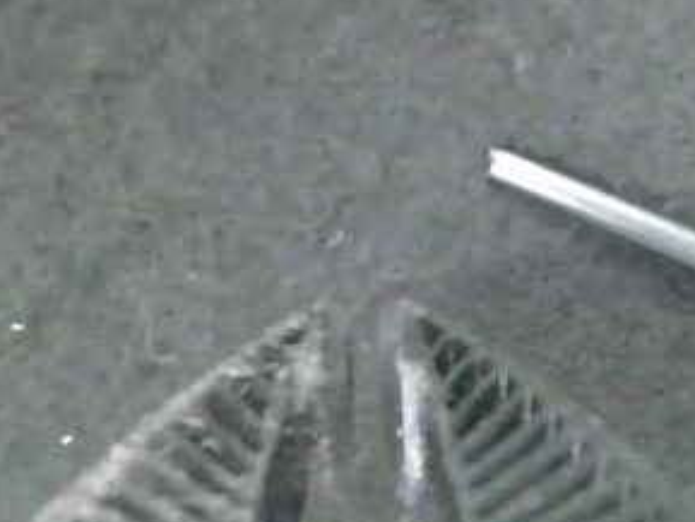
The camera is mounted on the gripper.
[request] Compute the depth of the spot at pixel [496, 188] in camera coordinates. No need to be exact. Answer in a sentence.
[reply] From where the picture was taken, the spot at pixel [496, 188] is about 6 inches away.
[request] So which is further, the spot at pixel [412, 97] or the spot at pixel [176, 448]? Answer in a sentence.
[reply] Ranking the spot at pixel [412, 97] and the spot at pixel [176, 448] by depth, the farther comes out as the spot at pixel [412, 97].
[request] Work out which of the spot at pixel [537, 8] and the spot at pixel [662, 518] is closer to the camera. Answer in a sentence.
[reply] In this photo, of the spot at pixel [537, 8] and the spot at pixel [662, 518], the one closer to the camera is the spot at pixel [662, 518].
